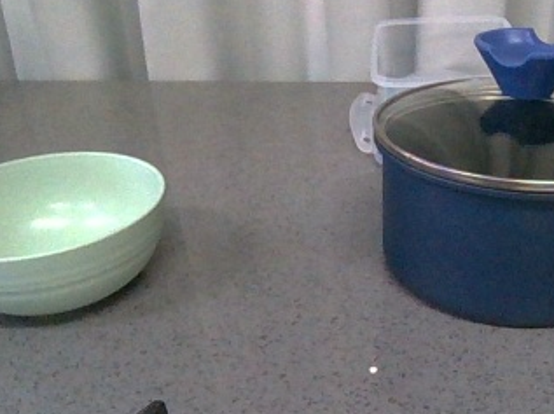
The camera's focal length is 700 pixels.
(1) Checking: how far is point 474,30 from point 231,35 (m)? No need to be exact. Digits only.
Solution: 0.27
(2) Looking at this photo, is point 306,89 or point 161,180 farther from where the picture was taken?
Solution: point 306,89
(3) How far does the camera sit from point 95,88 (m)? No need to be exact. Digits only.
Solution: 0.82
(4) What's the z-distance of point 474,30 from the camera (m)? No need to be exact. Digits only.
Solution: 0.74
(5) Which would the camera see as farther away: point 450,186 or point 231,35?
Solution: point 231,35
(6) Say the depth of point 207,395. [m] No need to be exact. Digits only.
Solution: 0.34
